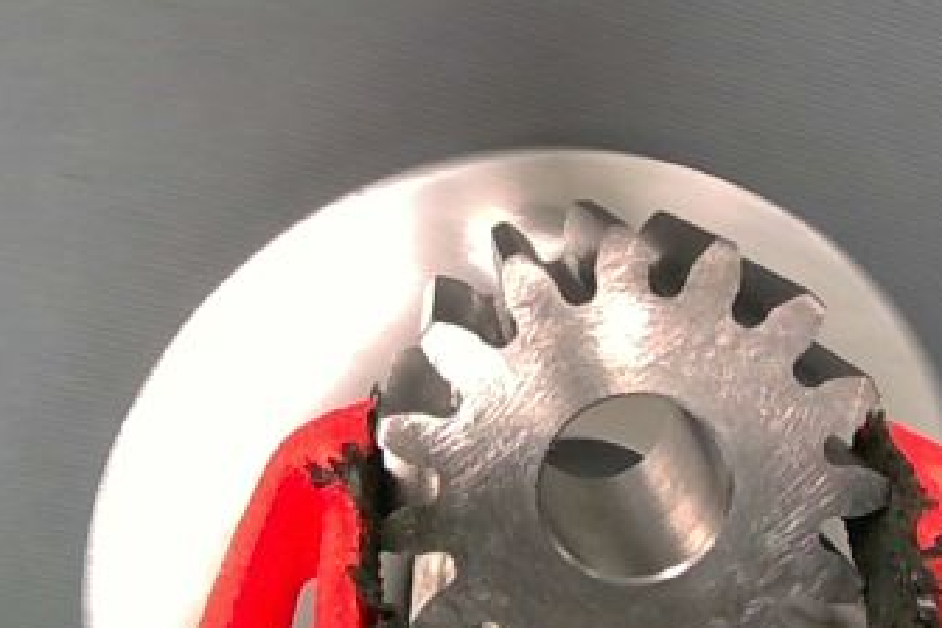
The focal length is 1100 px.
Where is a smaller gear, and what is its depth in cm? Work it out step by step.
Position in the image: (632, 478)
Opposite edges: (398, 486), (847, 447)
Size in the image = √((847 − 398)² + (486 − 447)²) = 451 px
Real size ≈ 3.7 cm
Distance = focal length × real size / size in the image = 1100 × 3.7 / 451 = 9.0 cm
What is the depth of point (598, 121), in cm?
17.3
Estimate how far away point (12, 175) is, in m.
0.159
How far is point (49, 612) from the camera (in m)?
0.166
